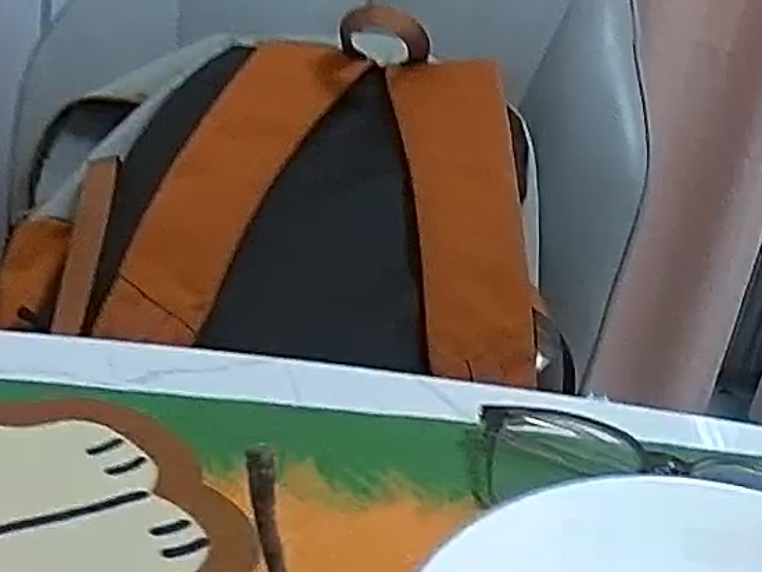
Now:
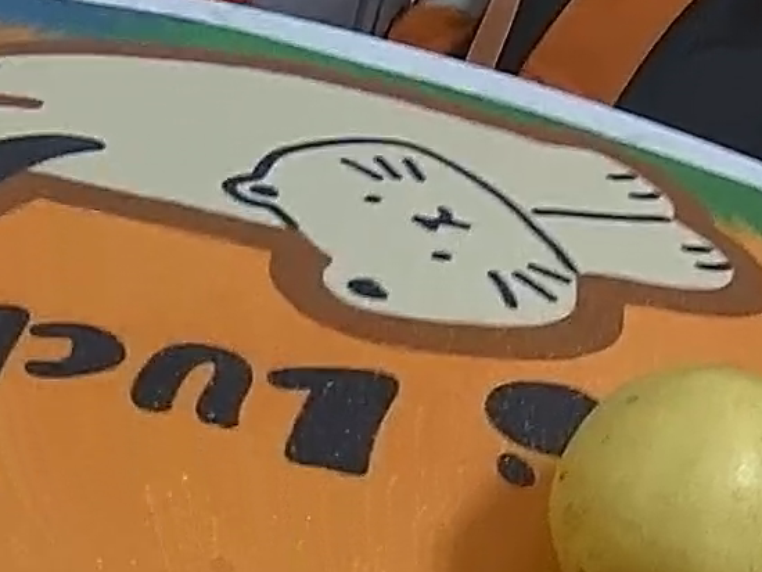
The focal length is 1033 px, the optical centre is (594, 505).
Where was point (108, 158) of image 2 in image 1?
out of view
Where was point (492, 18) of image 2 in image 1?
[84, 224]
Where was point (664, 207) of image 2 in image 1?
[145, 476]
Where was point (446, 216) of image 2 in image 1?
out of view
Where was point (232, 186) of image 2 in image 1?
out of view
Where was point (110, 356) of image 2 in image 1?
out of view
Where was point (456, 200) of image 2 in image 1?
out of view
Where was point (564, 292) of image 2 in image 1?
out of view
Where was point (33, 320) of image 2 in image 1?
out of view
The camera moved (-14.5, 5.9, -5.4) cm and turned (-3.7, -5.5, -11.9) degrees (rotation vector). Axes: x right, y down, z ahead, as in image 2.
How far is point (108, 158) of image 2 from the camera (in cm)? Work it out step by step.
In image 1: out of view, so can't triangulate
Depth: about 30.8 cm
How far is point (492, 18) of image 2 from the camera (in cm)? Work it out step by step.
In image 1: (84, 224)
Lens distortion: too large to triangulate
Depth: about 63.2 cm
